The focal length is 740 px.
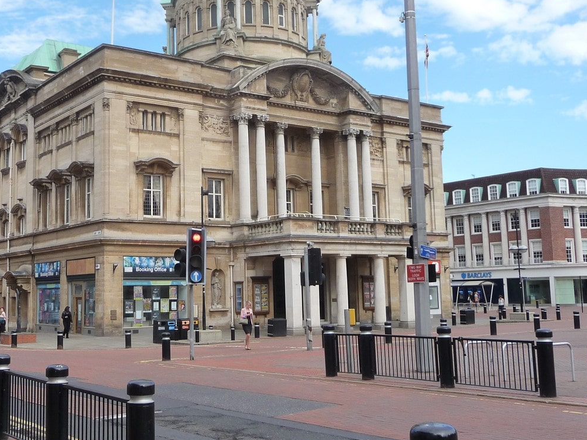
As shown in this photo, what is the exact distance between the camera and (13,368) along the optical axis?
20610 mm

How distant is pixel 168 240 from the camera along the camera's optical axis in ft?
134

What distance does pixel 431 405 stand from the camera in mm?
13585

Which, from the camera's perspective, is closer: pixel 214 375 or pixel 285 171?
pixel 214 375

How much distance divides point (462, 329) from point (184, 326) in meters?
15.4

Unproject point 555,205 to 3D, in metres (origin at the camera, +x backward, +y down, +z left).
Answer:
(-80.39, -1.56, -27.29)

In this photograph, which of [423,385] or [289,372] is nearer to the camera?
[423,385]

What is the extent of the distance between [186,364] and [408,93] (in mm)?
10686

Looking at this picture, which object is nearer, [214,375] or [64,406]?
[64,406]

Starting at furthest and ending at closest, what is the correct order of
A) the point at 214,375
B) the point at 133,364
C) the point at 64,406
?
the point at 133,364
the point at 214,375
the point at 64,406

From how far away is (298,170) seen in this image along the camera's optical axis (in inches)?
1967

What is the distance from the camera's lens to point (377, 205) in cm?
5249

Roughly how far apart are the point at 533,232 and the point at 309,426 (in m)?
75.3

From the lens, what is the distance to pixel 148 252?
40.1 meters

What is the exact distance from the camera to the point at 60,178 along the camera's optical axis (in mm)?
43019

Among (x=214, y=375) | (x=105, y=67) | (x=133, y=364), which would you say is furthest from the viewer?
(x=105, y=67)

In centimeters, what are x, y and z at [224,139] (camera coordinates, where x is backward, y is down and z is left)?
(-4463, -488, 416)

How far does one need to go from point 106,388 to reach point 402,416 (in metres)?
6.88

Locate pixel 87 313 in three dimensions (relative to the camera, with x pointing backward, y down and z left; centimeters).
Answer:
(-3983, 510, 1124)

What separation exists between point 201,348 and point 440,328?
651 inches

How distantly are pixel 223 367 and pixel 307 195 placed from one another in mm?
28861

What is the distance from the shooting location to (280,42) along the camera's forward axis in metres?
54.2

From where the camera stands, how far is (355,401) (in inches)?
562
